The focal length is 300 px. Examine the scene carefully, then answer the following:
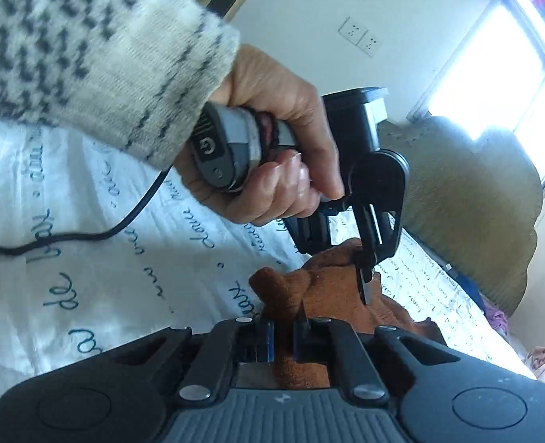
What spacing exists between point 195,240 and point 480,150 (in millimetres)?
1405

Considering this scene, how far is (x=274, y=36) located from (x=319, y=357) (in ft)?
3.695

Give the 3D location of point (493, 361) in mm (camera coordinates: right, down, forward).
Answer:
(460, 286, 440)

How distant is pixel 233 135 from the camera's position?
0.425 feet

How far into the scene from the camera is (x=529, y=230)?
1.340 meters

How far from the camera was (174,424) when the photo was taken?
44 mm

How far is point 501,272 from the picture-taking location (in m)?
1.462

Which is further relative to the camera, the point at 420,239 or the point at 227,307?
the point at 420,239

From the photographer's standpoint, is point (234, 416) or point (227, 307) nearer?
point (234, 416)

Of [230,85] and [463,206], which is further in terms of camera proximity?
[463,206]

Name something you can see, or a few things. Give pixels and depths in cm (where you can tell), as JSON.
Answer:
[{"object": "olive cushion", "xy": [469, 192], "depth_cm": 120.4}, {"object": "window", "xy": [505, 69]}, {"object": "black cable", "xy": [88, 236]}]

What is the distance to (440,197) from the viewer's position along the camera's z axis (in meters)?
1.214

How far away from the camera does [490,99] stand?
1.088 metres

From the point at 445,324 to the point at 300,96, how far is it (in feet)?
1.570

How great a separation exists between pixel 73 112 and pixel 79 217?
8.4cm

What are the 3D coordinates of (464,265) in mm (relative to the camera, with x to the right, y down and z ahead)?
(1077, 236, 1405)

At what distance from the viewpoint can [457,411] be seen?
0.041 meters

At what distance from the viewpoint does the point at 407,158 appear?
1130 mm
